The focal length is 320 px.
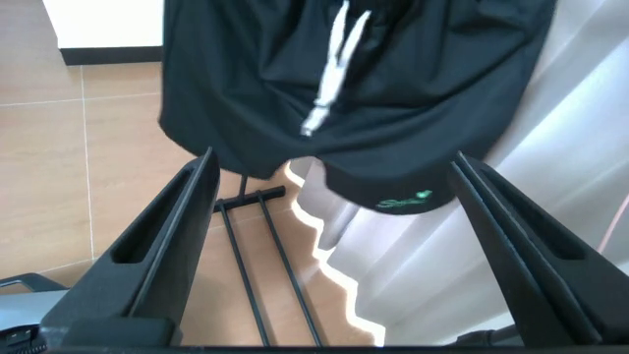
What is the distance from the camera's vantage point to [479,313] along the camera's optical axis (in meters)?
0.66

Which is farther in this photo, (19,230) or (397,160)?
(19,230)

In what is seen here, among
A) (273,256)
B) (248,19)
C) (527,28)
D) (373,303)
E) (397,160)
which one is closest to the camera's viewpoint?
(527,28)

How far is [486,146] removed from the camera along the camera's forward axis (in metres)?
0.47

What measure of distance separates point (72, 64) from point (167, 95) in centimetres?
152.3

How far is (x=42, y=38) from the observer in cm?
167.9

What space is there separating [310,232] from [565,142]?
101.9 centimetres

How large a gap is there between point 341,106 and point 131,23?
160.7cm

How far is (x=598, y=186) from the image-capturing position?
18.13 inches

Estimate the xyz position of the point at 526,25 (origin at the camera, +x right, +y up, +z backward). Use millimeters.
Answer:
(248, 174, -362)

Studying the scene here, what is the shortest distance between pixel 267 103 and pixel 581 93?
43.9cm

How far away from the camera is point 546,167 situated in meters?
0.50

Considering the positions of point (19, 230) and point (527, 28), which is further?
point (19, 230)

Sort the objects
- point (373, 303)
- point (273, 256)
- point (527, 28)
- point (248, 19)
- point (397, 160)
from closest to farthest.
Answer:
1. point (527, 28)
2. point (248, 19)
3. point (397, 160)
4. point (373, 303)
5. point (273, 256)

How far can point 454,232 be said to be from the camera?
0.69 m

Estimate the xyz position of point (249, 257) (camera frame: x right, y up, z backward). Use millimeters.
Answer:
(-242, -312, -1219)

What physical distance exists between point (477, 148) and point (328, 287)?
0.91 metres

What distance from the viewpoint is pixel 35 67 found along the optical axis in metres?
1.54

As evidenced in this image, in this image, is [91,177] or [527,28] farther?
[91,177]

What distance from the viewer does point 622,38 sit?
0.38 meters

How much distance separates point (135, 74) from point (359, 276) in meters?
1.55

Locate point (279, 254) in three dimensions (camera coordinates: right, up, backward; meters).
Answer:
(-0.129, -0.311, -1.260)

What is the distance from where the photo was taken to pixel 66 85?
4.996 feet
